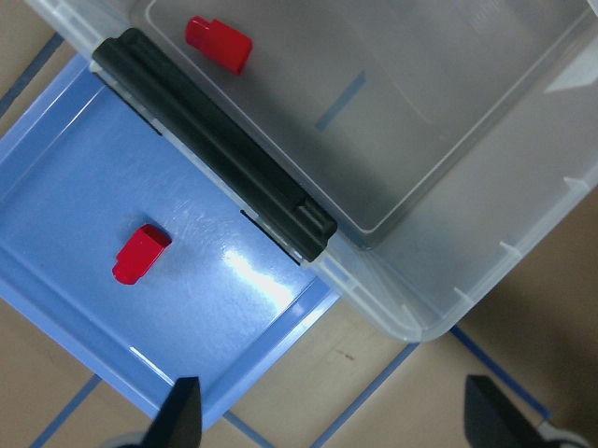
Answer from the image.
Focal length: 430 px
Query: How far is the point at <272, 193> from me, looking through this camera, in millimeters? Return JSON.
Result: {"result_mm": 270}
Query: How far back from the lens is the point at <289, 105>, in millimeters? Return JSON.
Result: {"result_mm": 430}
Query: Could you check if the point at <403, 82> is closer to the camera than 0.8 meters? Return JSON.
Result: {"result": true}
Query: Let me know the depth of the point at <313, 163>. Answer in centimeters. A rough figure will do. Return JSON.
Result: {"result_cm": 44}
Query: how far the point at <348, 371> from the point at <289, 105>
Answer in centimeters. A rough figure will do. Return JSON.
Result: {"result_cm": 30}
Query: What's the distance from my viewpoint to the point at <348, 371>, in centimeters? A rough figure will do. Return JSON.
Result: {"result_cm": 48}
